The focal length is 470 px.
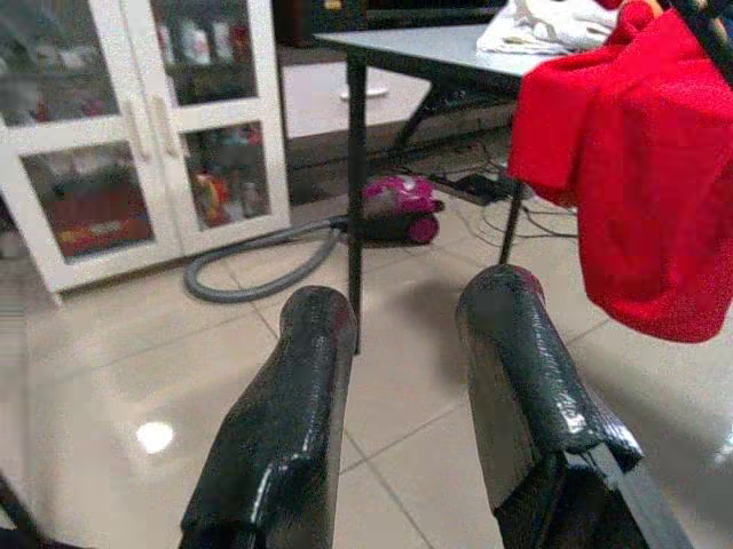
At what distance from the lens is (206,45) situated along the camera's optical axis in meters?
1.148

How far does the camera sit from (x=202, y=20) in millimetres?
1116

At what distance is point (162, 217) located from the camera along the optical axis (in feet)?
4.207

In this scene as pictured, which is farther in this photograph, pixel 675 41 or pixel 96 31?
pixel 96 31

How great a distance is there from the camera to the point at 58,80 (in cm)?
103.2

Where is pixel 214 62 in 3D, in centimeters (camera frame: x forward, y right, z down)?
(117.5, -38.6, -54.0)

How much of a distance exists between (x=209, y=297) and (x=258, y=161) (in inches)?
16.61

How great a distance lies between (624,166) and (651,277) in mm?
108

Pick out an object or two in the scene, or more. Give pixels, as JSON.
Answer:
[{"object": "white glass-door cabinet", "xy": [126, 126]}, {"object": "grey hose", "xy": [259, 268]}]

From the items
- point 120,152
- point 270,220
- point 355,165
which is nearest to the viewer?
point 355,165

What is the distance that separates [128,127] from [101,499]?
82.7 cm

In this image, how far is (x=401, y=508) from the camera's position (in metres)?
0.814

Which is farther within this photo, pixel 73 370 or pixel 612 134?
pixel 73 370

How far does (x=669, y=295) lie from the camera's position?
0.436 meters

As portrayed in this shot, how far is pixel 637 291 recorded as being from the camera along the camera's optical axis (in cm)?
45.5

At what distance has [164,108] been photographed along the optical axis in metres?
1.151

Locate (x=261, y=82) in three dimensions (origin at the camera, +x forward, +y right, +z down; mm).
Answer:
(1246, -283, -517)

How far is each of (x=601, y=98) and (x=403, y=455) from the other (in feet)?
2.322
